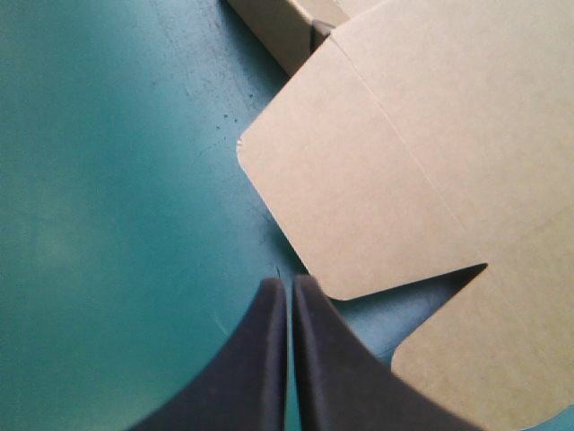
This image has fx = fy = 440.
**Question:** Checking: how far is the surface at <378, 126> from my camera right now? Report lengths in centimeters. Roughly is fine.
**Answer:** 26

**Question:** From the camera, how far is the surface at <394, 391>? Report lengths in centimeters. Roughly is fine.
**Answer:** 7

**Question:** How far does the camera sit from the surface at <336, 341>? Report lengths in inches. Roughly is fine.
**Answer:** 3

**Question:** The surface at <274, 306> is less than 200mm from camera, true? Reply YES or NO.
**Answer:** YES

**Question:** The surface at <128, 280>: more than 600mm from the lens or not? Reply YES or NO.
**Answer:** NO

